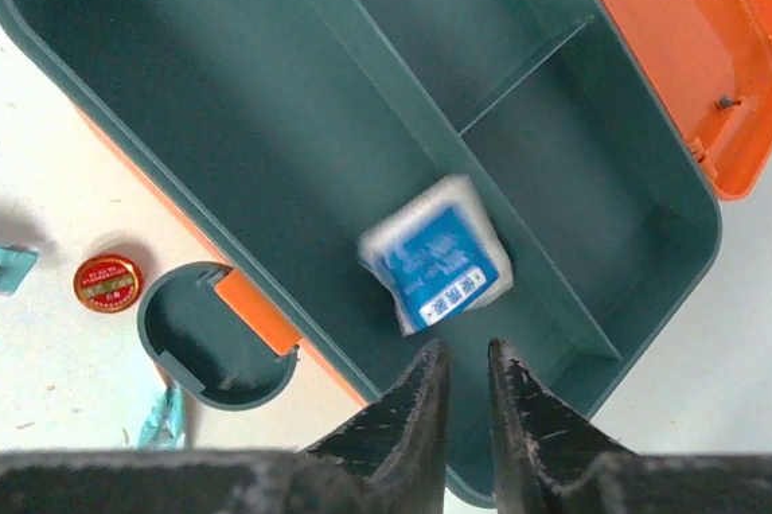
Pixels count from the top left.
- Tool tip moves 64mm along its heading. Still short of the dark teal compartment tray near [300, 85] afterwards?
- yes
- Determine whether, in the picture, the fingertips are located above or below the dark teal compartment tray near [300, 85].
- below
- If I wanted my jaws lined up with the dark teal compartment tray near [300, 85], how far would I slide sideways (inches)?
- 2.1in left
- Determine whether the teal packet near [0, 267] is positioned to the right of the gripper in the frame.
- no
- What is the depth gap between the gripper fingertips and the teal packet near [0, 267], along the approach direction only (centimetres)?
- 6.6cm
